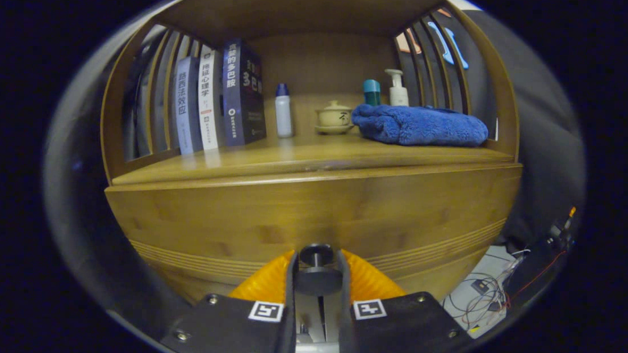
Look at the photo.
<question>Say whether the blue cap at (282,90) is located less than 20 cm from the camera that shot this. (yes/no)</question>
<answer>no</answer>
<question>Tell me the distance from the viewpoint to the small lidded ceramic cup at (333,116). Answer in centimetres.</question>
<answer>34.2 cm</answer>
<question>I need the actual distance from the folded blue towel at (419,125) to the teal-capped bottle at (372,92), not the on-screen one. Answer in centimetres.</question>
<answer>22.1 cm</answer>
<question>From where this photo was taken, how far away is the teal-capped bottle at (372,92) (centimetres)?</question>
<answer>34.2 cm</answer>
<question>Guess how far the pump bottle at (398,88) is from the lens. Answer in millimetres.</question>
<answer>347 mm</answer>
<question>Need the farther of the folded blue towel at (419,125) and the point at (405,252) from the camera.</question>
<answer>the folded blue towel at (419,125)</answer>
